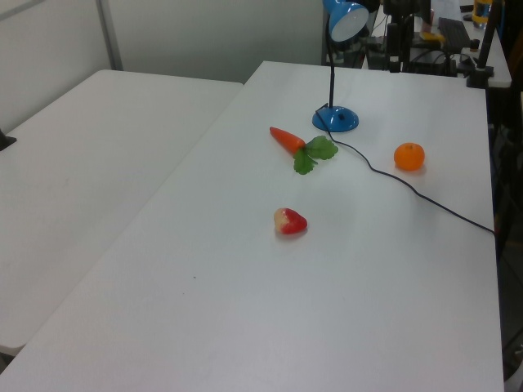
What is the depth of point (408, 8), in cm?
99.2
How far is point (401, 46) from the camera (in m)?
1.017
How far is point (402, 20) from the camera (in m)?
1.004
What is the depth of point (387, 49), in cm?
100.5
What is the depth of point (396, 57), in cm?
102.2
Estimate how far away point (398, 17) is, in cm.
100.2
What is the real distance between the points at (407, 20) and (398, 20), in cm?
4.5
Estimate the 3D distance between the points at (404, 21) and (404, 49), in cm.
9.4
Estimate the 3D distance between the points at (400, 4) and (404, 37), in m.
0.066
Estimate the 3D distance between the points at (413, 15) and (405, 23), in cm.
6.9
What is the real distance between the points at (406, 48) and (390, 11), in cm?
12.1
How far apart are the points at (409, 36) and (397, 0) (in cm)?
10.9
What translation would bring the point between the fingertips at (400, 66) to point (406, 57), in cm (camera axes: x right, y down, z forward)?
2.2, -2.7, 2.8
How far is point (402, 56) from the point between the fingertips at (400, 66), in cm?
4.5
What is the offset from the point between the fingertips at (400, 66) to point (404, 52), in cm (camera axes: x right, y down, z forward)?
1.6, -3.7, 2.5
